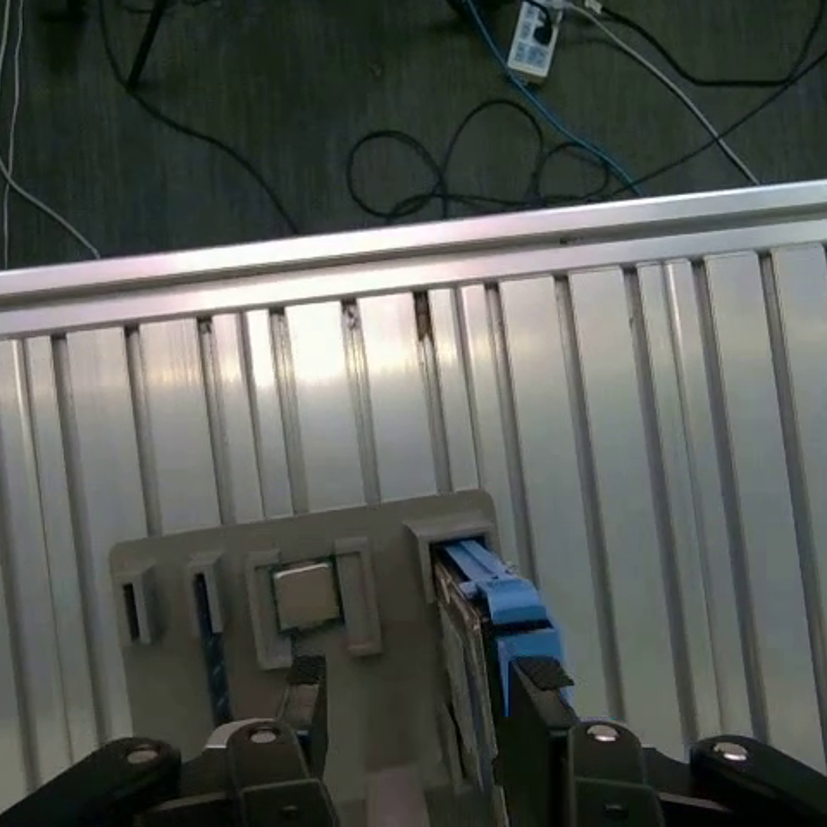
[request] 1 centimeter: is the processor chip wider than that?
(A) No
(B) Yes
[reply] (B) Yes
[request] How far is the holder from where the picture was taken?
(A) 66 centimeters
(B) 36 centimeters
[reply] (B) 36 centimeters
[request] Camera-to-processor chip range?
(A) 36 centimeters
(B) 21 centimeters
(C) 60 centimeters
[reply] (A) 36 centimeters
